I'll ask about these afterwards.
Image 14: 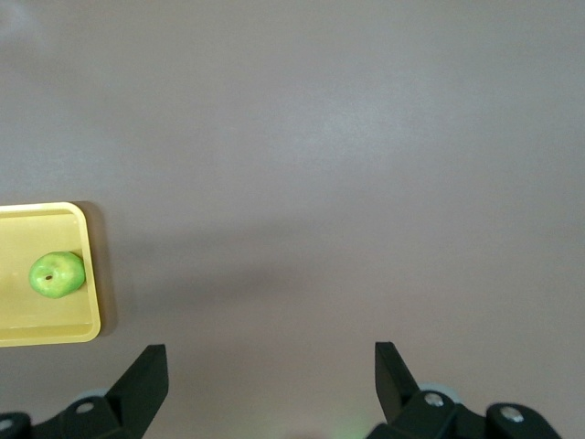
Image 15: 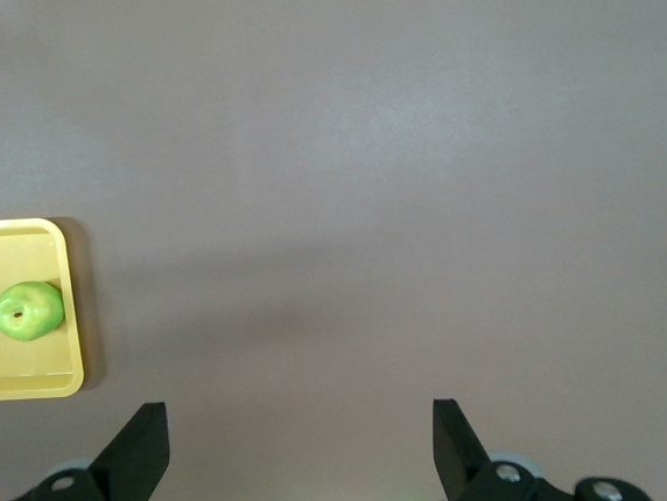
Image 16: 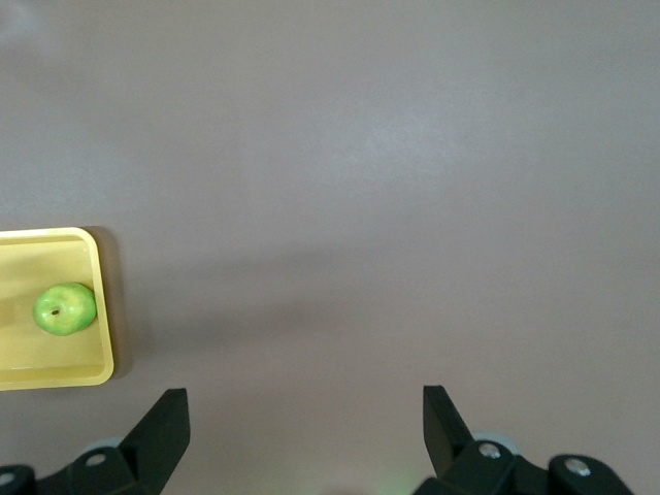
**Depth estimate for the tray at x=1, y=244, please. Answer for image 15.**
About 0.646 m

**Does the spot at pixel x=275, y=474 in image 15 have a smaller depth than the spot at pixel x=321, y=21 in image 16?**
No

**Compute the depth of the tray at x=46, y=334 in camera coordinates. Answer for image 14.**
About 0.670 m

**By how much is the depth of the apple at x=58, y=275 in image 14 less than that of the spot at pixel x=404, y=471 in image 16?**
0.101 m

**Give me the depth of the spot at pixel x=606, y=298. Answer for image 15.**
About 0.652 m

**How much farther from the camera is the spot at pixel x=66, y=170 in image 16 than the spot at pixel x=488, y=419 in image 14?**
0.537 m

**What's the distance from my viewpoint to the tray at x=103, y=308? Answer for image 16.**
About 0.638 m

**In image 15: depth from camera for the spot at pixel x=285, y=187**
About 0.633 m

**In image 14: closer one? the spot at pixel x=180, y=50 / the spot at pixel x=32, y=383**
The spot at pixel x=180, y=50

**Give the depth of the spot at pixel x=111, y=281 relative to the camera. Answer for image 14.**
About 0.669 m

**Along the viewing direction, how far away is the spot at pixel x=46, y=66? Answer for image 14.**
About 0.613 m

